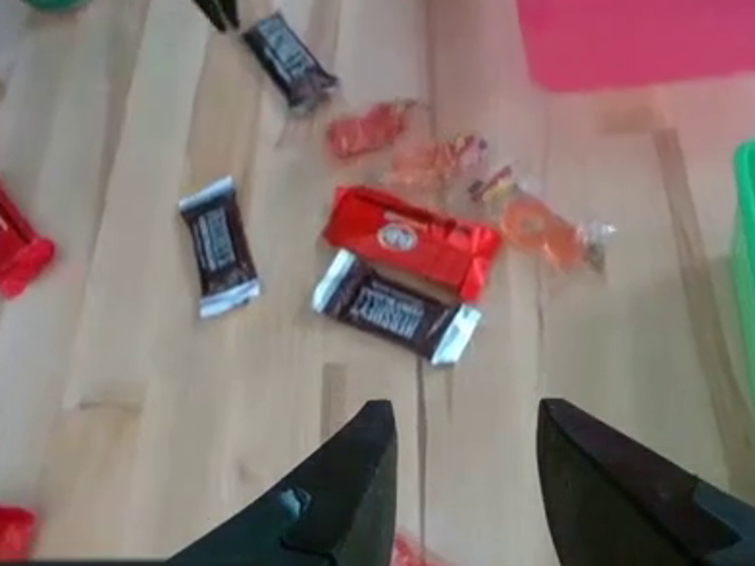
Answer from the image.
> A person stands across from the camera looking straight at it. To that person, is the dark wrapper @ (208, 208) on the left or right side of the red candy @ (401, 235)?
Right
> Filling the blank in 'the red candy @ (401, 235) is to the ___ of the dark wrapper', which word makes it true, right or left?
Right
